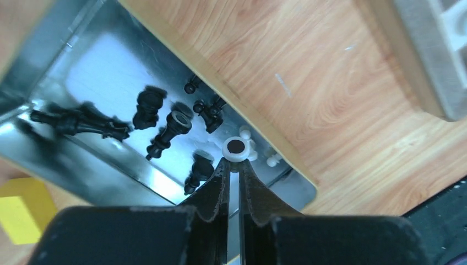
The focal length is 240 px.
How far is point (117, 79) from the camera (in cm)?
17.1
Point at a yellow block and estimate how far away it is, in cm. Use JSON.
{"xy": [28, 209], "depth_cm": 18.5}
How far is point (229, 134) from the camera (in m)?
0.197
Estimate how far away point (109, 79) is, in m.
0.171
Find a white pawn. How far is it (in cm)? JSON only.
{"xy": [271, 159], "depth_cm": 20.1}
